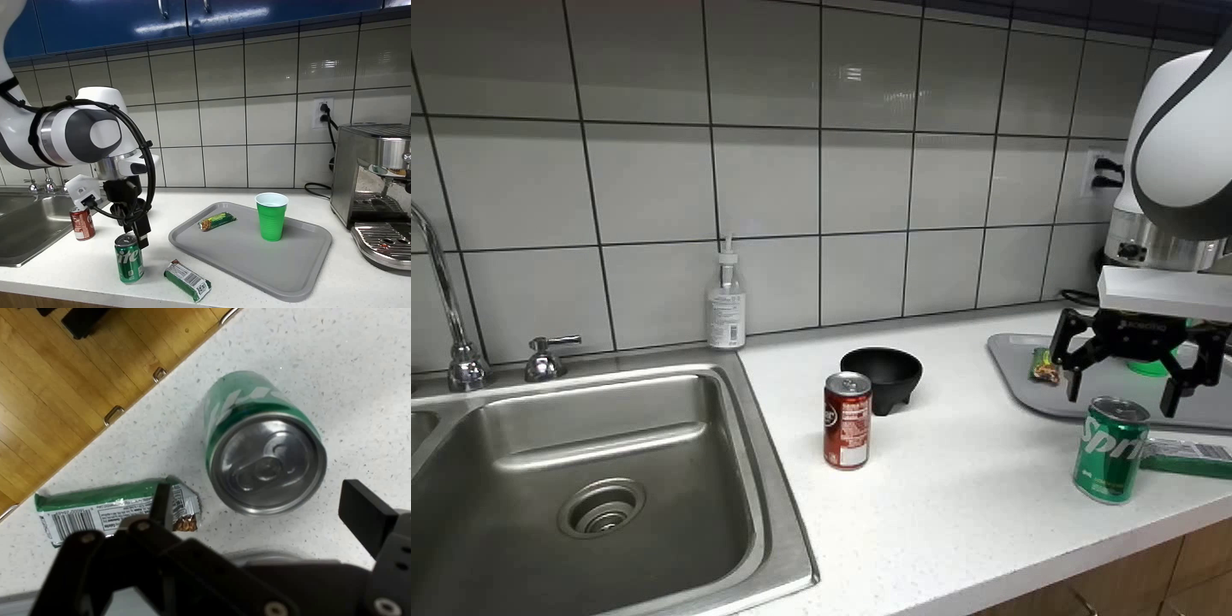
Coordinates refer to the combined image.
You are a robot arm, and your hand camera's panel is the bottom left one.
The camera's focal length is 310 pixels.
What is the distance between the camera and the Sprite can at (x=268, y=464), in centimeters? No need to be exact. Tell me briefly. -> The camera is separated from the Sprite can at (x=268, y=464) by 14 centimeters.
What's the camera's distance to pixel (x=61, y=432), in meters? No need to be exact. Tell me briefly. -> Pixel (x=61, y=432) is at a depth of 1.14 meters.
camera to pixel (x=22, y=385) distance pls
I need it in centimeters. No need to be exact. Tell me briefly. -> In this image, the depth of pixel (x=22, y=385) is roughly 107 centimeters.
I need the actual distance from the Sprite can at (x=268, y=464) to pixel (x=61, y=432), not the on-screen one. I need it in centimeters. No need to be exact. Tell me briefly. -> Taking depth into account, the Sprite can at (x=268, y=464) and pixel (x=61, y=432) are 114 centimeters apart.
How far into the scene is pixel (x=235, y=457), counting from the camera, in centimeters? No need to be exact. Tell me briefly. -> The estimated depth of pixel (x=235, y=457) from the camera is 14 centimeters.
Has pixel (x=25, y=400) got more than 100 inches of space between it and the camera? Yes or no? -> no
